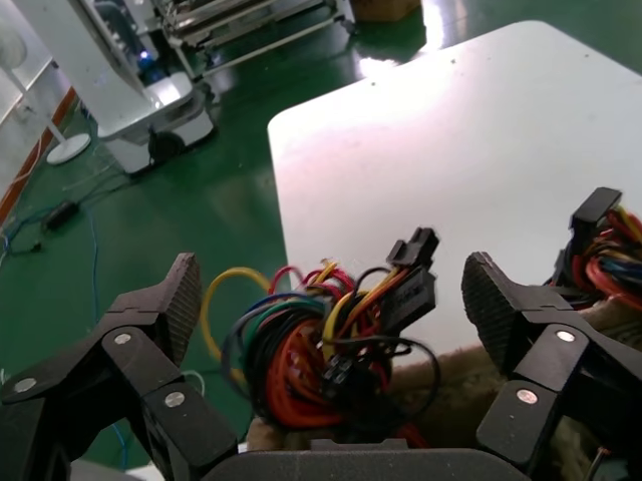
Question: What's the camera's distance to the spot at pixel <65, 234>, in centimeters? Format: JSON
Answer: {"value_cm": 234}

Question: How far into the scene is the spot at pixel <206, 180>, counting from the camera, in centimeters? Format: JSON
Answer: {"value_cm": 229}

Question: How far away from the viewer does the spot at pixel <387, 57> sit, in centimeters? Format: JSON
Answer: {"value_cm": 263}

